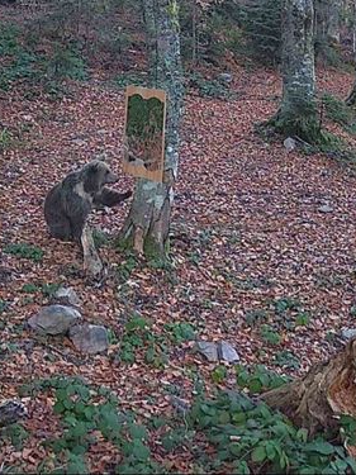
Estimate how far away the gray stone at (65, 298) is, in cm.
578.5
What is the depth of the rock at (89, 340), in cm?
518.4
